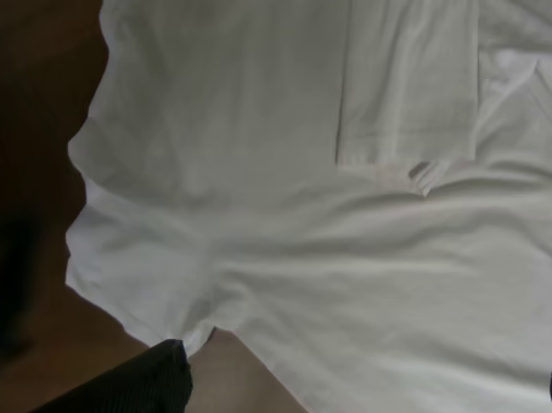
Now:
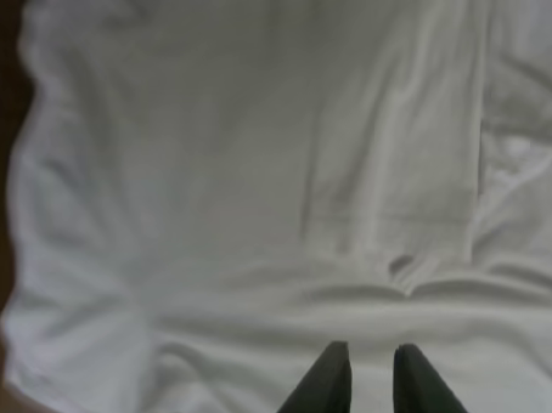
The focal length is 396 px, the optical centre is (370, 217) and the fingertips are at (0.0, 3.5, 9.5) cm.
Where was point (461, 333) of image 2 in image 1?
[470, 223]
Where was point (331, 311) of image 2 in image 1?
[360, 219]
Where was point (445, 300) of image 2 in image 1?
[455, 197]
